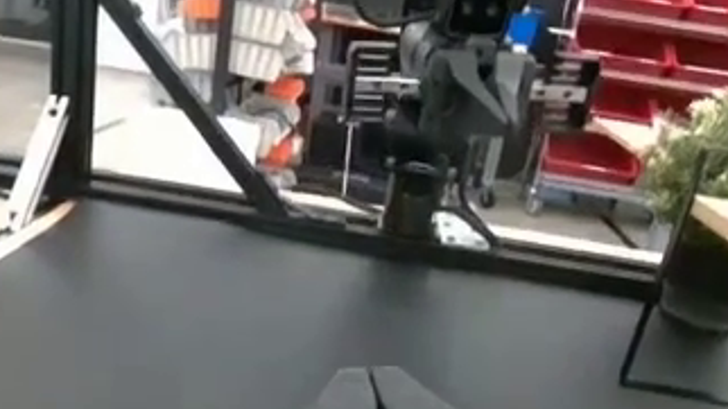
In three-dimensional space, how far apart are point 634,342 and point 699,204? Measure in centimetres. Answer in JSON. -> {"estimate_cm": 11.0}
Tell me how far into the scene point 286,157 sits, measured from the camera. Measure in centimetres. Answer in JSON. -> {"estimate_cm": 323.9}
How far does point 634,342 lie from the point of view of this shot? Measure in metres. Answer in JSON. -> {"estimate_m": 0.541}
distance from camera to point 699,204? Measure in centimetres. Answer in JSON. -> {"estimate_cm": 50.0}
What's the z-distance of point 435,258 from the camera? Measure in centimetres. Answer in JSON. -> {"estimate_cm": 73.7}
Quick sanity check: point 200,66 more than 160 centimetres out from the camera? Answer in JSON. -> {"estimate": true}
